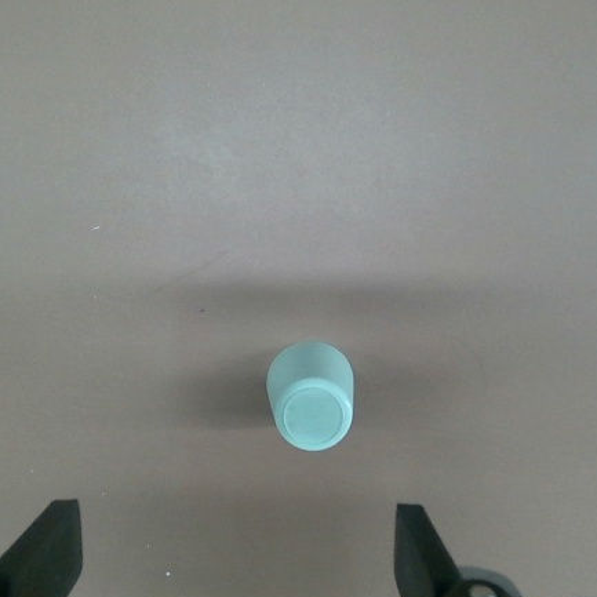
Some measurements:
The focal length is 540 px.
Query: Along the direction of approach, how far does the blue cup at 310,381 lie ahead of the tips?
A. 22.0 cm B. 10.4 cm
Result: A. 22.0 cm
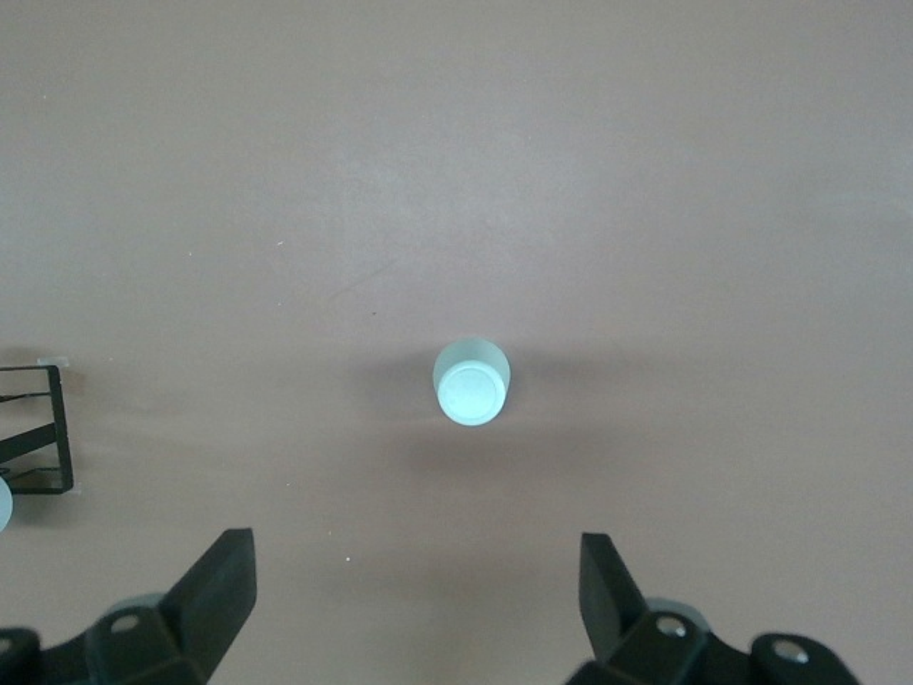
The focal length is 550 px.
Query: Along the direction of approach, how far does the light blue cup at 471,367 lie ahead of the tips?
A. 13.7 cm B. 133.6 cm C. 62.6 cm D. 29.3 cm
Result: D. 29.3 cm
